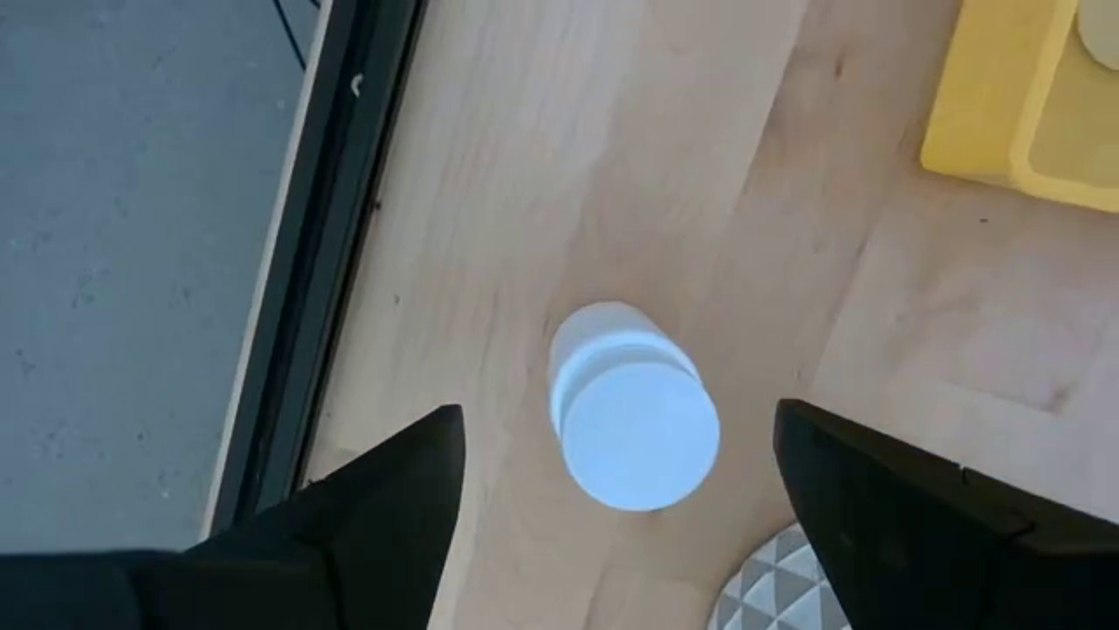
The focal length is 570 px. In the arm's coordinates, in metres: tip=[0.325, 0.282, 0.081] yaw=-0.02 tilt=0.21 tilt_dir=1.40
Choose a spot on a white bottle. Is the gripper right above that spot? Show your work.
White bottle: pixel (635, 417)
Going straight down, the gripper lands at: (610, 402)
Error right in the picture ≈ 0.005 m
Error up in the picture ≈ -0.003 m
Picture right, in the arm's axes = (cos(yaw), sin(yaw)) = (cos(-0.02), sin(-0.02)) = (1.000, -0.020)
Picture up, in the arm's axes = (-sin(yaw), cos(yaw)) = (0.020, 1.000)
Move = error right × picture right + error up × picture up = 0.005 × (1.000, -0.020) + (-0.003) × (0.020, 1.000) = (0.005, -0.003) m
Goal = tip + move = (0.325, 0.282) + (0.005, -0.003) = (0.330, 0.279) m
Length of the move = √(0.005² + (-0.003)²) = 0.006 m
Lined up (within 0.02 m)? 0.006 < 0.02, so yes
